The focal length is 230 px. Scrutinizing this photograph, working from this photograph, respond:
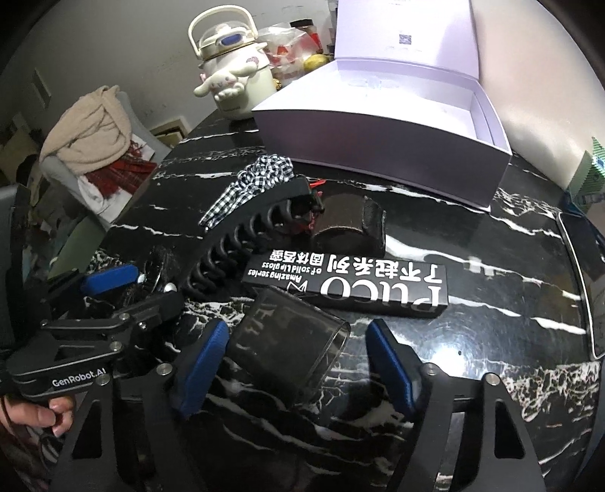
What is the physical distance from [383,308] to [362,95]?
31.0 centimetres

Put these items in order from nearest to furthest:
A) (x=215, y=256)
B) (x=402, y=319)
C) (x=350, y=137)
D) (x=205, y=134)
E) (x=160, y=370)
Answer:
(x=160, y=370)
(x=402, y=319)
(x=215, y=256)
(x=350, y=137)
(x=205, y=134)

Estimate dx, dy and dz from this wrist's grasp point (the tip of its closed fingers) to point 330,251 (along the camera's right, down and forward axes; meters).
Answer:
(0.017, -0.040, 0.003)

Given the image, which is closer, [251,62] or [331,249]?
[331,249]

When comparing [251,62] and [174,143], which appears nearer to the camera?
[251,62]

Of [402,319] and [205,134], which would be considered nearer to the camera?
[402,319]

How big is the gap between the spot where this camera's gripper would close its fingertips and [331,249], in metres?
0.045

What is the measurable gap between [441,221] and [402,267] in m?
0.066

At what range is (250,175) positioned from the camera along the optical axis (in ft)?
0.582

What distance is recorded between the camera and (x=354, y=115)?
5.67 inches

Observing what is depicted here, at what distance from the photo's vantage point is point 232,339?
101mm

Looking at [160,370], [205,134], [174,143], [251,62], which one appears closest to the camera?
[160,370]

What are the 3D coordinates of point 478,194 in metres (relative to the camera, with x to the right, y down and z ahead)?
(0.139, -0.049, 0.136)

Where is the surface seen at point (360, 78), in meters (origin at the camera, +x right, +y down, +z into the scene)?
(0.098, -0.280, 0.273)

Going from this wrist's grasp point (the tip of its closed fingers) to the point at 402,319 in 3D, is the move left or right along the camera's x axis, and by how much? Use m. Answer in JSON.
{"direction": "right", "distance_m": 0.058}

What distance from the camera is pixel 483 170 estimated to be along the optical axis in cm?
11.8

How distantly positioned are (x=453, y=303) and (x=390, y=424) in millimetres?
79

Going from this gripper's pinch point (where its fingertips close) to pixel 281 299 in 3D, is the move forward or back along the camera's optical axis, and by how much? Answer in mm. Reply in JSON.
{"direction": "back", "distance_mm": 24}

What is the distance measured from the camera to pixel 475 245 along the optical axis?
0.130 m

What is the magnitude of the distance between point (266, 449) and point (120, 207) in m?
0.884

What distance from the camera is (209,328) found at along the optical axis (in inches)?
3.91

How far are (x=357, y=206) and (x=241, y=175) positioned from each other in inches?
4.10

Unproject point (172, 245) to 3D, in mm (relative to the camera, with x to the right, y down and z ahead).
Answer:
(-116, -12, 194)

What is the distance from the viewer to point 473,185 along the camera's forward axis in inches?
5.21

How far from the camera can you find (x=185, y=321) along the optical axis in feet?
0.491

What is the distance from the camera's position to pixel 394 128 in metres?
0.135
